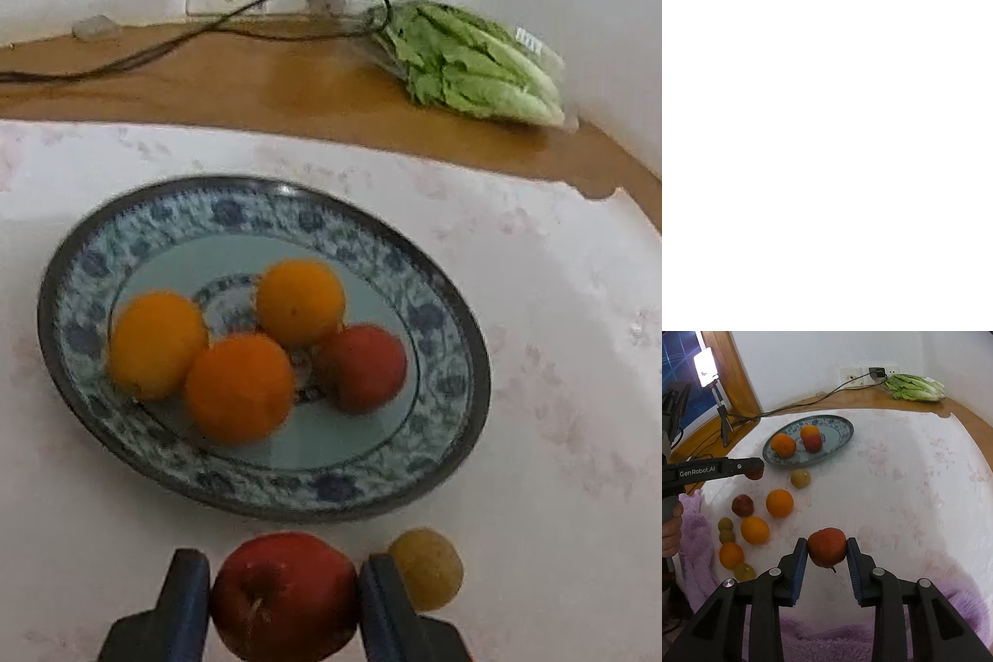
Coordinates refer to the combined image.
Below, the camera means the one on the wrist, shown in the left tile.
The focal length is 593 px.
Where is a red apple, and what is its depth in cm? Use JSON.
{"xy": [360, 366], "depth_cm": 19.8}
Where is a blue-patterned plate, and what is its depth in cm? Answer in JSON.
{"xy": [399, 475], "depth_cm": 19.7}
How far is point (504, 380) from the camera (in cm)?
25.8
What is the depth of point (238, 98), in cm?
37.3
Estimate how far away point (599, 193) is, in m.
0.44
